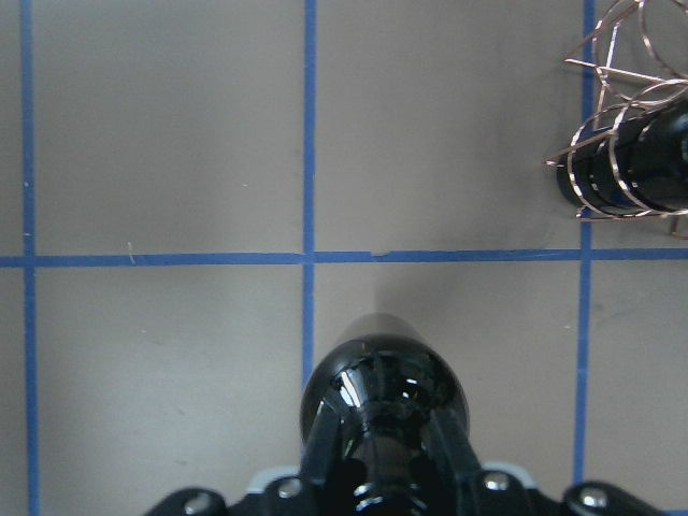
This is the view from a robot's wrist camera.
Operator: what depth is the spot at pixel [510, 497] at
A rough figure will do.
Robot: 11 centimeters.
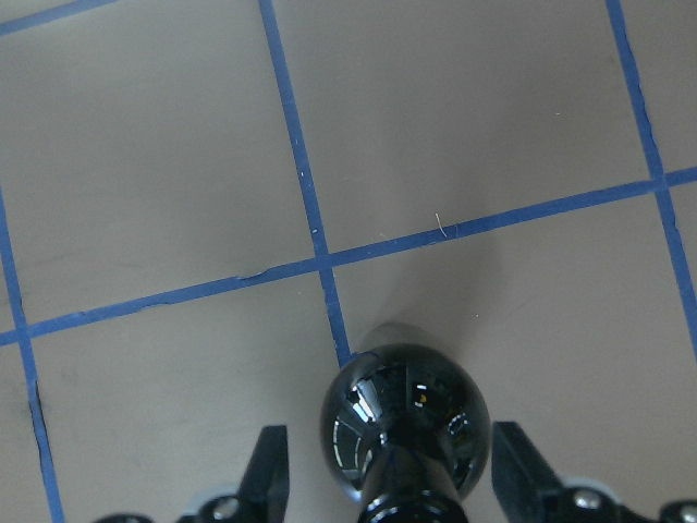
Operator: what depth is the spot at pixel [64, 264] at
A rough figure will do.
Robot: 39 centimeters.
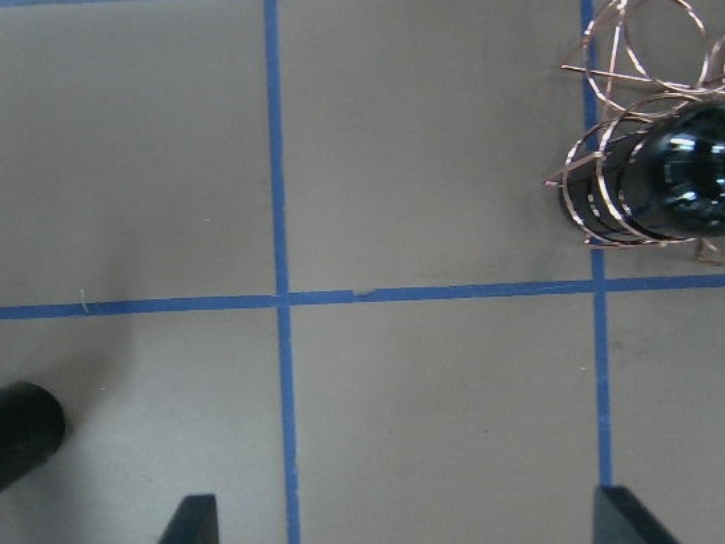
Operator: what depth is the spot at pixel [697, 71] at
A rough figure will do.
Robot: 47 centimeters.
